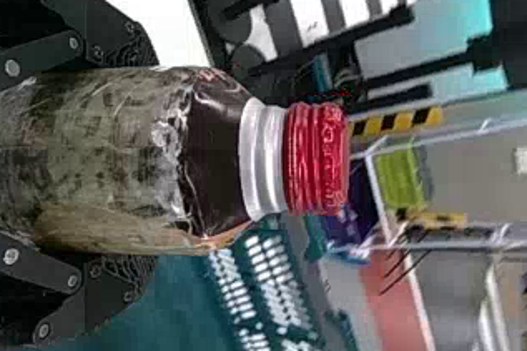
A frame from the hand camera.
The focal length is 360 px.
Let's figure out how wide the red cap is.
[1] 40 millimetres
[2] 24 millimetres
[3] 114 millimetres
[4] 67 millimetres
2
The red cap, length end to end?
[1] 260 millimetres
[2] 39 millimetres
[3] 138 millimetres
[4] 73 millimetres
2
